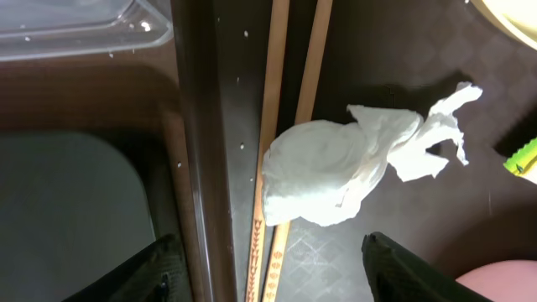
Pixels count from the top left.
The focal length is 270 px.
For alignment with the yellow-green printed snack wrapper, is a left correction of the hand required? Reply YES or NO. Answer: NO
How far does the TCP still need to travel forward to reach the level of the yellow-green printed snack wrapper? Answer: 4.2cm
